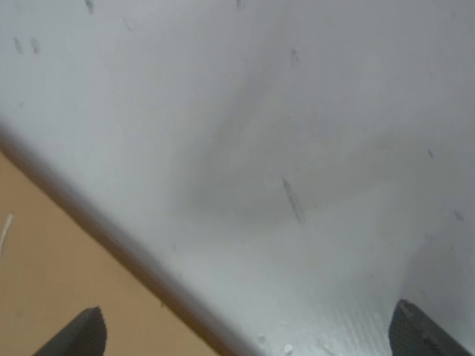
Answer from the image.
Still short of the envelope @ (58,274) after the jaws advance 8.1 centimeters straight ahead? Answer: no
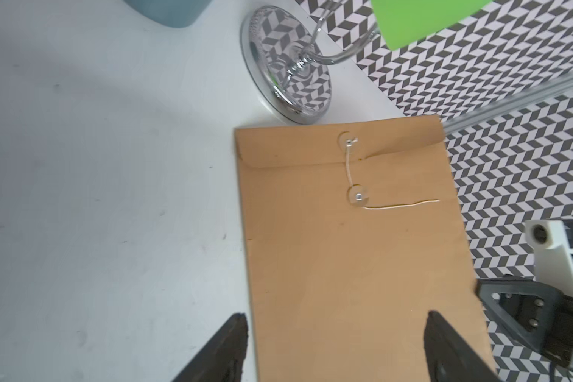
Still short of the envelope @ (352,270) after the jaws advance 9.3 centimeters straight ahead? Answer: yes
